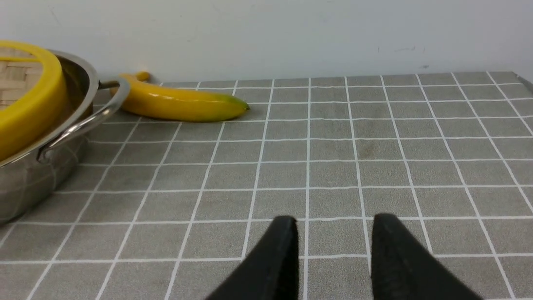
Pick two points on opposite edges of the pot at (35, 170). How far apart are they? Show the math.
Real size ≈ 12.4 cm
Edge pixels: (27, 209), (91, 67)
Size in pixels = √((91 − 27)² + (209 − 67)²) = 156 px
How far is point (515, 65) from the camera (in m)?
0.500
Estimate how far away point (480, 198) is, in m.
0.327
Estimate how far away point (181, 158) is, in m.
0.373
